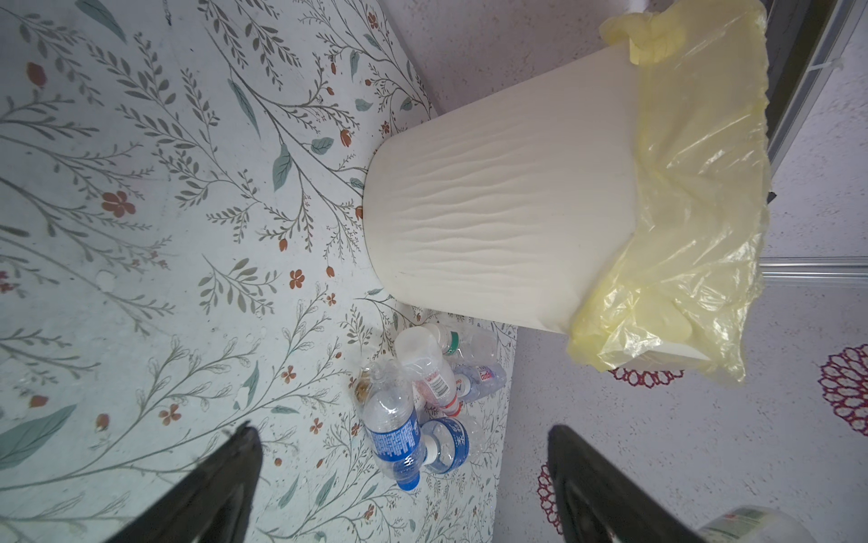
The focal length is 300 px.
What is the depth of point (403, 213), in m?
0.307
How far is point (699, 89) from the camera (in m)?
0.167
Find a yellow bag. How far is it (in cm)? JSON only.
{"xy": [679, 287], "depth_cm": 18.5}
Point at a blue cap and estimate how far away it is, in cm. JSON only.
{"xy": [408, 485], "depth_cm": 36.4}
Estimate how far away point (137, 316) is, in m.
0.187
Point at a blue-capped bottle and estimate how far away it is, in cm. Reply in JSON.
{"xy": [384, 387], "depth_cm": 31.9}
